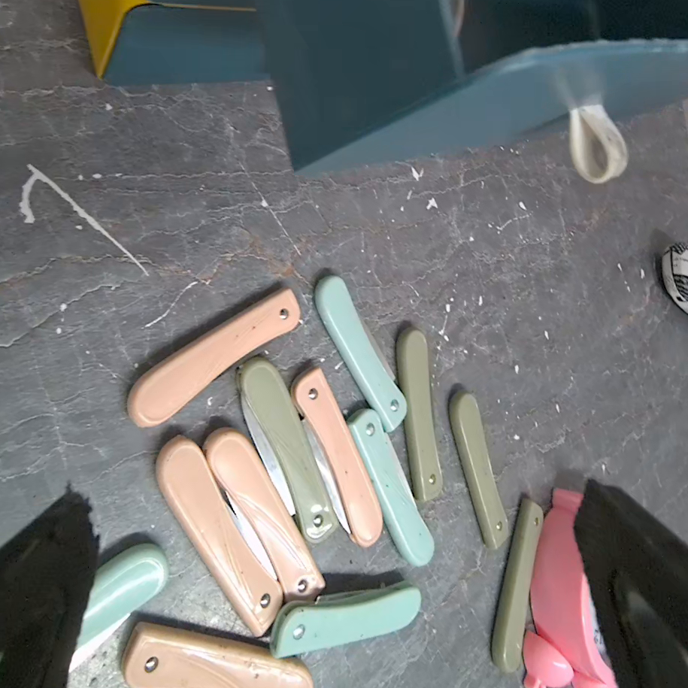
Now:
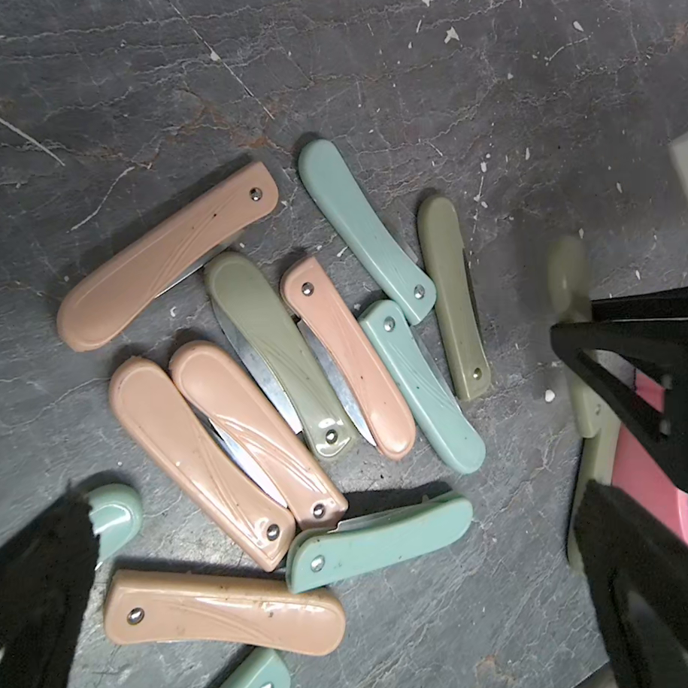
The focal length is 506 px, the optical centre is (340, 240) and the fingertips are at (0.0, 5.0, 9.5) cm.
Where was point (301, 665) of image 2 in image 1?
out of view
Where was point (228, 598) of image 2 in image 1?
[225, 656]
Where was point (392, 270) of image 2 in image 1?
[376, 384]
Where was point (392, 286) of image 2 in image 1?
[375, 397]
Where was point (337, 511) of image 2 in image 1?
[317, 588]
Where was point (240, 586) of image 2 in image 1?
[234, 647]
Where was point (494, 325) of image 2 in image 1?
[447, 438]
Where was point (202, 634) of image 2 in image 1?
out of view
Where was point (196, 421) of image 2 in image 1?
[220, 495]
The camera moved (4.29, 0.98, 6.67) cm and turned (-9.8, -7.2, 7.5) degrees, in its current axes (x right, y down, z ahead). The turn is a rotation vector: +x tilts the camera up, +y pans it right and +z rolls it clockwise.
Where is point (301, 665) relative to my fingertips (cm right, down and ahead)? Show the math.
In image 1: out of view, so can't triangulate
Estimated depth ≈ 21.9 cm
Right of the camera ≈ -1.7 cm
Down from the camera ≈ 17.3 cm
From the fingertips = (right, down, depth) - fingertips = (-1.7, 17.3, 21.9) - (0.0, 5.0, 9.5) = (-1.7, 12.3, 12.4) cm
Between the fingers? no
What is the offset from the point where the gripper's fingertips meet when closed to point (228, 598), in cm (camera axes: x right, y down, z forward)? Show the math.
In image 1: (225, 656)
Lens distortion: small
Corrected for the turn = (225, 656) rotated by (9.8, 7.2, -7.5) degrees = (342, 530)
Disparity in x = 342 - 228 = 114 px
Pixels from centre = 342 - 340 = 2 px
Depth = (focal length * move right - pixels from centre * move ahead) / disparity = (506 * 4.29 - 2 * 6.67) / 114 = (2170.74 - 13.34) / 114 = 2157.4 / 114 = 18.9 cm
Right of the camera ≈ -4.2 cm
Down from the camera ≈ 12.6 cm
From the fingertips = (right, down, depth) - fingertips = (-4.2, 12.6, 18.9) - (0.0, 5.0, 9.5) = (-4.2, 7.6, 9.4) cm
Between the fingers? no
